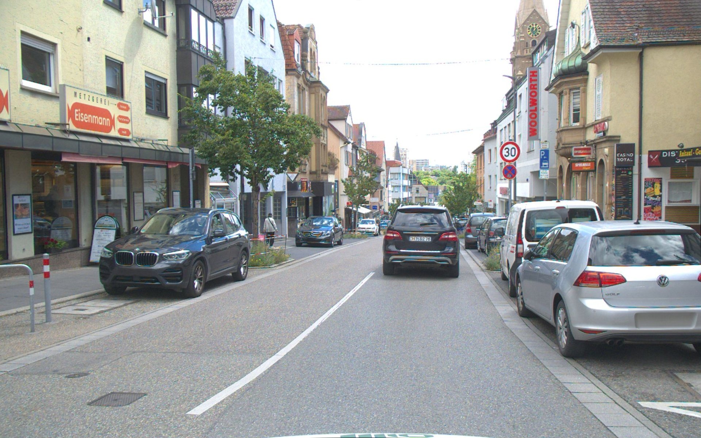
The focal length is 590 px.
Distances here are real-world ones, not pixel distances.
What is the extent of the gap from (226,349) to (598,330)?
4096 millimetres

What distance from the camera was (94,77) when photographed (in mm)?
16493

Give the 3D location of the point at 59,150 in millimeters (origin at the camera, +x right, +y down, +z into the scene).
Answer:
(-6658, -1398, 13219)

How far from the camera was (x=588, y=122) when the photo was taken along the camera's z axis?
25359 millimetres

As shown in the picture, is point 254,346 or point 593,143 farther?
point 593,143

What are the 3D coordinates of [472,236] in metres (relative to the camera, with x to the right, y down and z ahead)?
(5.30, 0.92, 26.77)

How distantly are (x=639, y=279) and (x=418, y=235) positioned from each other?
26.1ft

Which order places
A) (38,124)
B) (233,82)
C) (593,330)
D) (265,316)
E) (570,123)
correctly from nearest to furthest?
(593,330) → (265,316) → (38,124) → (233,82) → (570,123)

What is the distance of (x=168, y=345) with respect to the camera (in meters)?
7.08

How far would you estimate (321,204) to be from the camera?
156ft

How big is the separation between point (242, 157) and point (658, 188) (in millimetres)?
15401

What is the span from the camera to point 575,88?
84.2 ft

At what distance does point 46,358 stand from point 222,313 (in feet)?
10.3

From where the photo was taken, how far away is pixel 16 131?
1198 centimetres

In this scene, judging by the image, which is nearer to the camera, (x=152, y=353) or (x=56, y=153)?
(x=152, y=353)

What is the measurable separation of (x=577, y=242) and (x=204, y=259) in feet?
24.6

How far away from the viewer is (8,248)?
13365 mm

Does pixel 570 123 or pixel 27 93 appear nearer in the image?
pixel 27 93

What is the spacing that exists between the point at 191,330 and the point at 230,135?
32.2ft

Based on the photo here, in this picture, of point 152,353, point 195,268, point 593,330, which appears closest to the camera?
point 593,330

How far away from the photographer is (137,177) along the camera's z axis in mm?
18826

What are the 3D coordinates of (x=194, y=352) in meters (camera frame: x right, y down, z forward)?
(-1.86, 1.50, 6.79)

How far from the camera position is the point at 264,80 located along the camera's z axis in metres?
20.5
